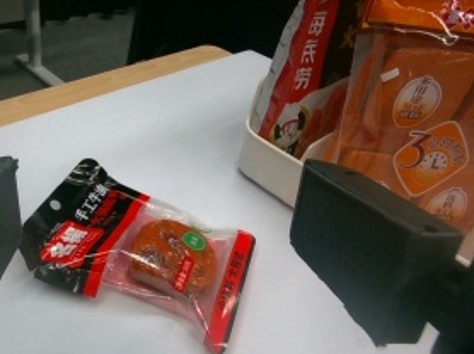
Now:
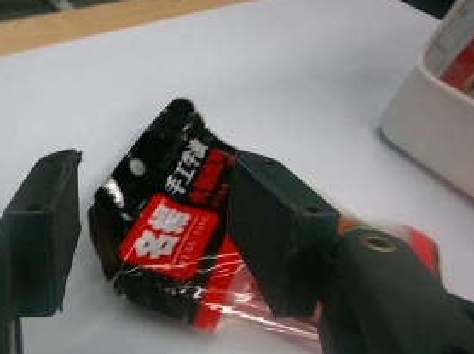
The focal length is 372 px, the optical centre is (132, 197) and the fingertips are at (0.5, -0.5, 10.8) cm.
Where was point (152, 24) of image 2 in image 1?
[83, 102]
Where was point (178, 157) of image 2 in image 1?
[85, 196]
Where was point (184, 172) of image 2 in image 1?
[89, 206]
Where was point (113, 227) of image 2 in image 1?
[36, 241]
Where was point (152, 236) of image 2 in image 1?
[61, 245]
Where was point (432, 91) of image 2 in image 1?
[254, 141]
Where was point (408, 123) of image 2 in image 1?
[250, 163]
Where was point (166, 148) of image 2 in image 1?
[77, 191]
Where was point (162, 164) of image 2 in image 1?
[73, 201]
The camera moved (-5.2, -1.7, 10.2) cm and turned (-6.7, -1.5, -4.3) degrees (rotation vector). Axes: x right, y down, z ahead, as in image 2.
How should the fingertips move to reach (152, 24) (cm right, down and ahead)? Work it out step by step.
In image 1: (83, 102)
Lens distortion: small
Corrected for the turn = (83, 102) rotated by (6.7, 1.5, 4.3) degrees = (100, 51)
Disparity in x = 100 - 152 = -52 px
Pixels from centre = 100 - 132 = -32 px
Depth = (focal length * move right - pixels from centre * move ahead) / disparity = (372 * (-5.2) - (-32) * 10.2) / (-52) = (-1934.4 - (-326.4)) / (-52) = -1608 / (-52) = 30.9 cm
Right of the camera ~ 1.6 cm
Down from the camera ~ -14.5 cm
From the fingertips = (right, down, depth) - fingertips = (1.6, -14.5, 30.9) - (0.5, -0.5, 10.8) = (1.1, -14.0, 20.1) cm
Would the fingertips close on that exact spot? no
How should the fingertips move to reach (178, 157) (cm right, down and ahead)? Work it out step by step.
In image 1: (85, 196)
Lens distortion: small
Corrected for the turn = (85, 196) rotated by (6.7, 1.5, 4.3) degrees = (96, 149)
Disparity in x = 96 - 178 = -82 px
Pixels from centre = 96 - 132 = -36 px
Depth = (focal length * move right - pixels from centre * move ahead) / disparity = (372 * (-5.2) - (-36) * 10.2) / (-82) = (-1934.4 - (-367.2)) / (-82) = -1567.2 / (-82) = 19.1 cm
Right of the camera = (x - centre x) * depth / focal length = (178 - 132) * 19.1 / 372 = 2.4 cm
Down from the camera = (y - centre y) * depth / focal length = (157 - 197) * 19.1 / 372 = -2.1 cm
From the fingertips = (right, down, depth) - fingertips = (2.4, -2.1, 19.1) - (0.5, -0.5, 10.8) = (1.9, -1.6, 8.3) cm
Would the fingertips close on that exact spot? no
